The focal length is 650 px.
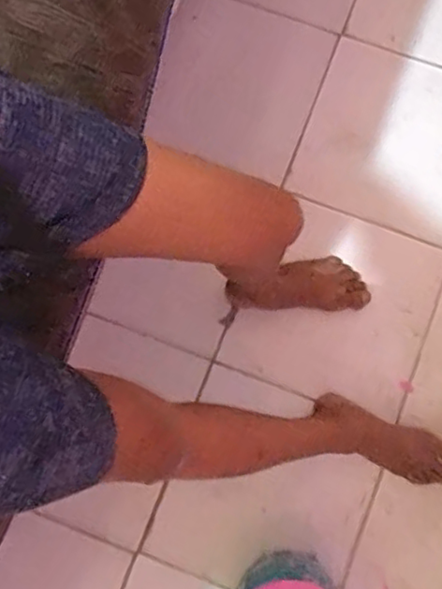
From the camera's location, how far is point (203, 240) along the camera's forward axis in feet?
1.838

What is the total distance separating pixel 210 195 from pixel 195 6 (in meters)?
0.732

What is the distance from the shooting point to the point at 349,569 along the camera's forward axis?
0.964 m

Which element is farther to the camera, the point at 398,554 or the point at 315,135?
the point at 315,135

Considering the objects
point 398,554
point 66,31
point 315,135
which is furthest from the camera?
point 315,135

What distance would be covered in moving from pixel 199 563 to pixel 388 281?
521 mm

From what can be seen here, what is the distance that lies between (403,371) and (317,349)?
13.7 centimetres

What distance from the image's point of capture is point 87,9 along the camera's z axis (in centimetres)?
52.9

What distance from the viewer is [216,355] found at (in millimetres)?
1026

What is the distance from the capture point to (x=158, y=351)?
103.6 cm

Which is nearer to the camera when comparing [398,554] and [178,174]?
[178,174]

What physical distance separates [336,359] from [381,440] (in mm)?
141

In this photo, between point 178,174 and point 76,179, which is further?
point 178,174

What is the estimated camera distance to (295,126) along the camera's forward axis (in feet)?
3.561

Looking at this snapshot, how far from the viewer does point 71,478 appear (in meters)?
0.566

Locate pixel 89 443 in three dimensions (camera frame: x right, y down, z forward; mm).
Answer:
(-110, 125, 564)

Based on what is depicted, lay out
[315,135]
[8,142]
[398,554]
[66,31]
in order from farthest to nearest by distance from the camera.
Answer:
[315,135] → [398,554] → [66,31] → [8,142]

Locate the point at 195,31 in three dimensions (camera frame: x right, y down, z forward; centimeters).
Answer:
(-4.5, -46.3, 111.6)

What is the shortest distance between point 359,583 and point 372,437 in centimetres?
21.6

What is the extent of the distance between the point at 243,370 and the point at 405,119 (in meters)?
0.509

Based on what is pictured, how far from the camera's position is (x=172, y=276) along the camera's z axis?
1.032 m

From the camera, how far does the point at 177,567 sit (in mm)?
1006

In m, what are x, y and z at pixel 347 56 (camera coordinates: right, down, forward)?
(0.224, -0.420, 1.106)
